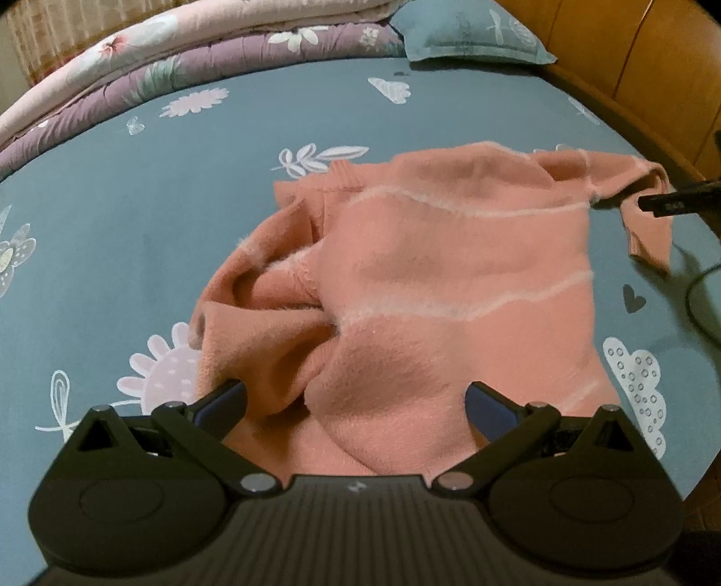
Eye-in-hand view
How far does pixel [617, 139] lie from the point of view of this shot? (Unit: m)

~0.510 metres

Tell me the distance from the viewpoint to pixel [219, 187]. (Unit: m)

~0.365 metres

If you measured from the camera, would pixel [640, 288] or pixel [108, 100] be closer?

pixel [640, 288]

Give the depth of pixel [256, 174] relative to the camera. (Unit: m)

~0.377 metres

